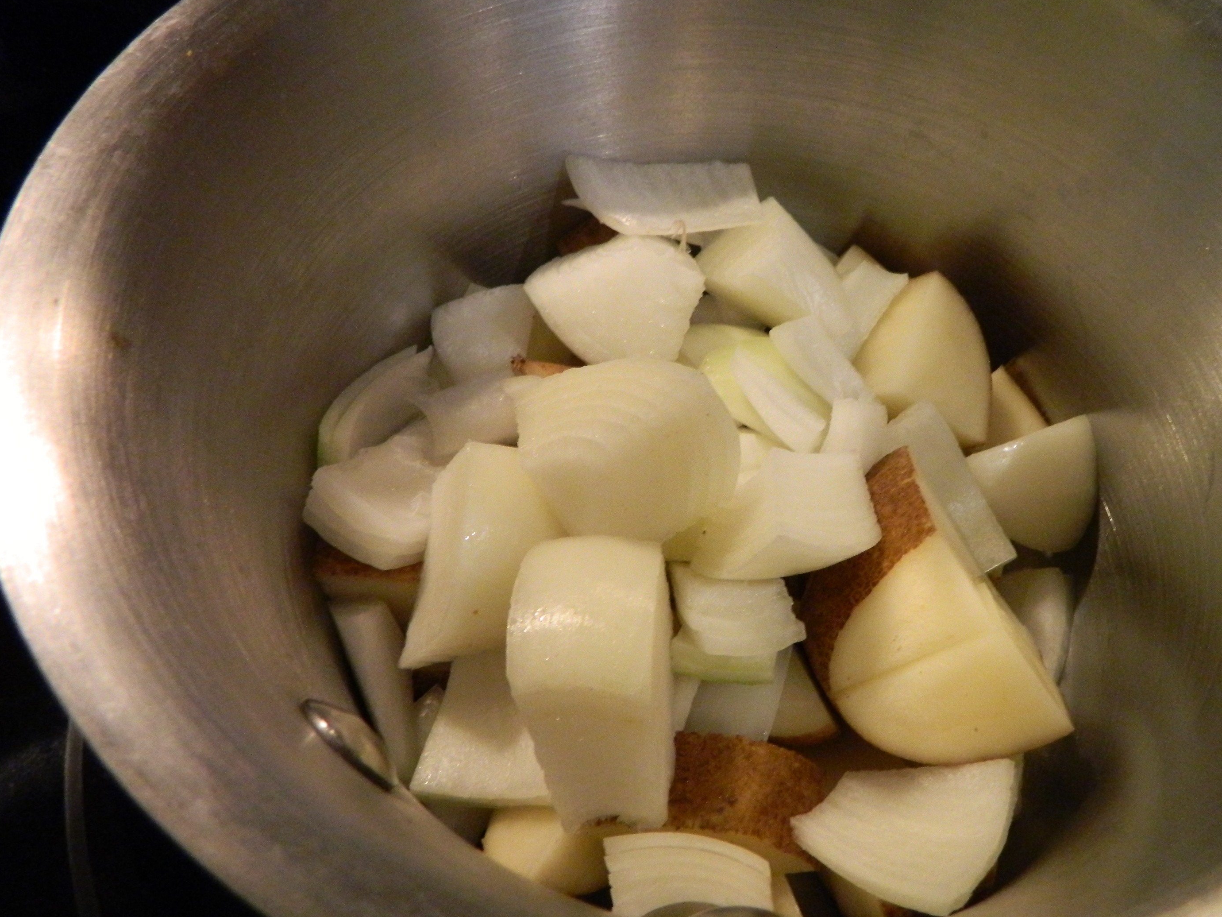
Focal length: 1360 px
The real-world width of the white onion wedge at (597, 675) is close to 2 cm.
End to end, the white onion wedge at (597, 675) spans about 4 cm.
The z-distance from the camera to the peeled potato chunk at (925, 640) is 22 cm.
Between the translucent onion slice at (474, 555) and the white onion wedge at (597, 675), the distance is 3 cm.
